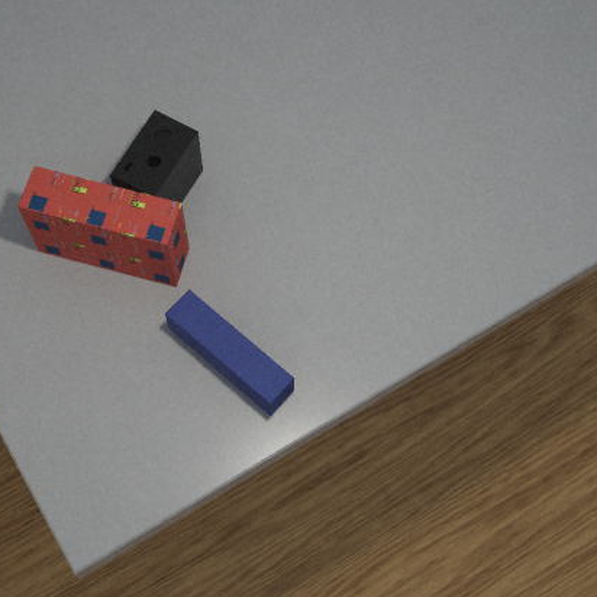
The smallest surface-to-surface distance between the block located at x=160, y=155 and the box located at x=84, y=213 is 8 mm.
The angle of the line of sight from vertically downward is 21 deg.
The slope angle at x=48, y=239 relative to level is 90 deg.
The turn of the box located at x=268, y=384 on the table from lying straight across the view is 41 deg.
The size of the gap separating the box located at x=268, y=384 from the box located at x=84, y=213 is 23 mm.
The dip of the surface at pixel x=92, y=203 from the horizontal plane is 0 deg.
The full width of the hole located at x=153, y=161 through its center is 12 mm.
